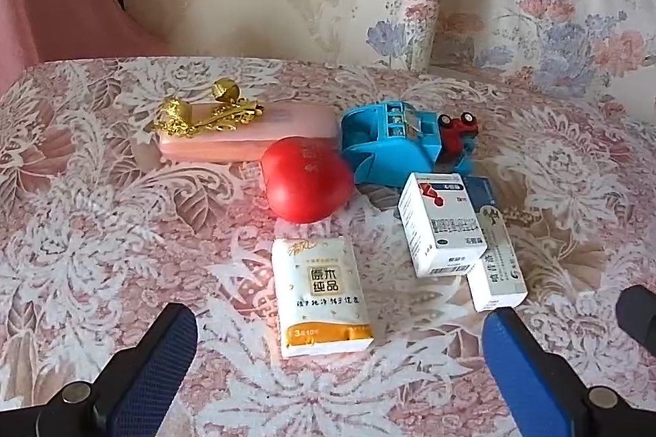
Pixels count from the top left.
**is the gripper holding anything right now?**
No, it's empty.

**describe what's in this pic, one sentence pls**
A gripper's two fingers point at a floral cloth holding a tissue pack, a red rounded object, a pink case with a gold ornament on it, a blue toy-like item and two small boxes.

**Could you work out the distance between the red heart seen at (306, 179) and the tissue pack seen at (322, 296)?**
7.8 cm

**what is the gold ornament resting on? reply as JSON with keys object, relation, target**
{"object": "gold ornament", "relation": "on", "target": "pink case"}

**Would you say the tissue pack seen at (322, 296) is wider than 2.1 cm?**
Yes

